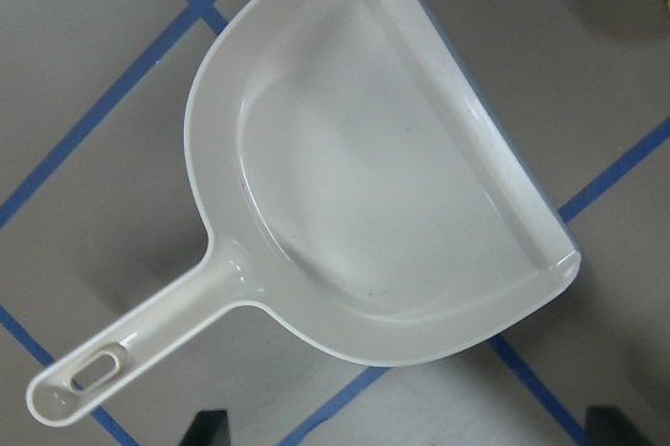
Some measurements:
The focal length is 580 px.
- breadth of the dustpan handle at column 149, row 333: 33 millimetres.
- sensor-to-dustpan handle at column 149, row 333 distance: 343 millimetres.
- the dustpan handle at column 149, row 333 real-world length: 160 millimetres.
